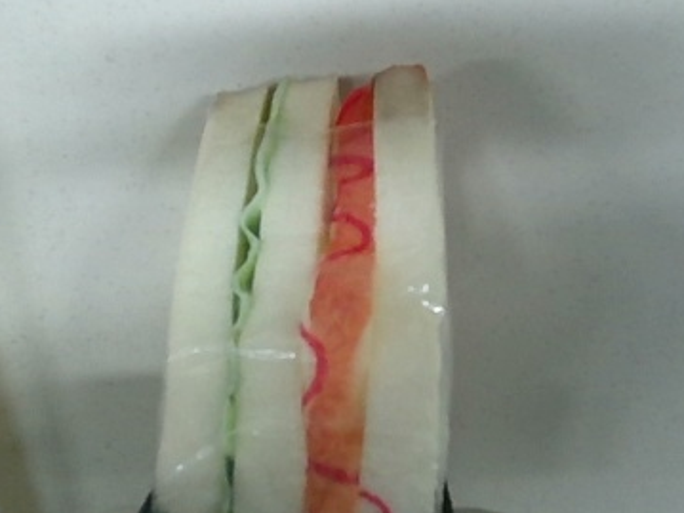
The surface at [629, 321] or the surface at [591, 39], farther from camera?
The surface at [629, 321]

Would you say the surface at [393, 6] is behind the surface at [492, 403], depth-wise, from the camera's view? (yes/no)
No

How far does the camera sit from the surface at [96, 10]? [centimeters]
15.6 cm

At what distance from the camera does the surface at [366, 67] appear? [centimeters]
16.0 cm

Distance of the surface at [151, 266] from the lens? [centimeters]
17.6 cm

